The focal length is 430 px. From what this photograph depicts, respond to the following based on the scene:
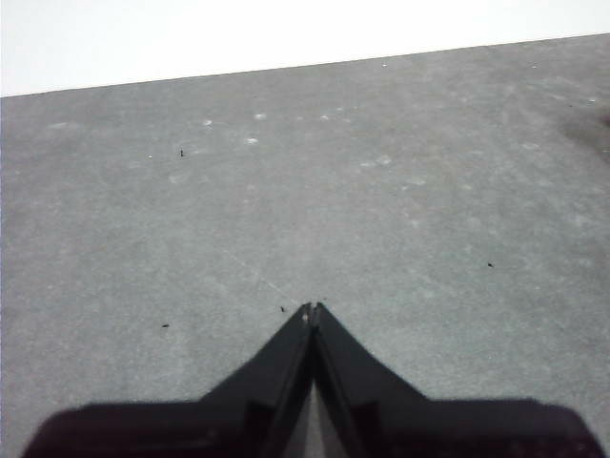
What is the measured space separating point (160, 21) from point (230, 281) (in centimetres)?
50.1

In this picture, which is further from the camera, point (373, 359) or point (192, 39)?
point (192, 39)

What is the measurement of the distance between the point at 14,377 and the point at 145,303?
0.257 ft

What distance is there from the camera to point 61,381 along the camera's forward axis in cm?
23.8

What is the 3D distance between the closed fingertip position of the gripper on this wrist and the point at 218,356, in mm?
134

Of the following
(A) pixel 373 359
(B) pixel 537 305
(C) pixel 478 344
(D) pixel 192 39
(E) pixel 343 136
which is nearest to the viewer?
(A) pixel 373 359

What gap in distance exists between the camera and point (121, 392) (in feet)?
0.757

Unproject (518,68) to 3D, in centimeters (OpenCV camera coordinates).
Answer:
(30.5, -23.8, 64.1)

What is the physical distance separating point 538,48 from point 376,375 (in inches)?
31.79

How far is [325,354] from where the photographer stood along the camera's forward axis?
9.7cm

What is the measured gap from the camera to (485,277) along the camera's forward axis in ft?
0.951

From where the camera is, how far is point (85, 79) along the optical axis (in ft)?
2.128

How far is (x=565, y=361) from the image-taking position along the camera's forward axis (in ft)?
0.771

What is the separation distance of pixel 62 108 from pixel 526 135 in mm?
583

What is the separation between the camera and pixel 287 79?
64.9cm

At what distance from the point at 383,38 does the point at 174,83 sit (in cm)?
34.3

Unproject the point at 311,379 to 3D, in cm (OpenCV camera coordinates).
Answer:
(0.0, 4.2, 12.1)

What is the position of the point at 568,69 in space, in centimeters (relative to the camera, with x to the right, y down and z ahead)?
(37.3, -23.4, 63.2)

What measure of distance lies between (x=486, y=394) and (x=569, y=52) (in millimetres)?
686

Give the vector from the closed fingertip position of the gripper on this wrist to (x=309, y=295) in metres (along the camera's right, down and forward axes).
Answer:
(-0.002, 0.016, 0.149)

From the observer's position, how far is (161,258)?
32.0 cm

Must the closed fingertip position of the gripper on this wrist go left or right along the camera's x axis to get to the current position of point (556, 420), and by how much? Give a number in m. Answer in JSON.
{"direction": "right", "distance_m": 0.031}

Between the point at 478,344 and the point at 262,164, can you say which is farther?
the point at 262,164

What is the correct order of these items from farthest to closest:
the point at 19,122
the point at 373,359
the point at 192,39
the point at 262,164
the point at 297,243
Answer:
the point at 192,39
the point at 19,122
the point at 262,164
the point at 297,243
the point at 373,359

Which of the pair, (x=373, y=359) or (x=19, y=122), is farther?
(x=19, y=122)

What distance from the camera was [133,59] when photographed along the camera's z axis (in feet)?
2.130

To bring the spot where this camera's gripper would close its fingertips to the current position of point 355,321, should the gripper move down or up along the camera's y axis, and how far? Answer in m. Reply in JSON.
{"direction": "down", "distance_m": 0.029}
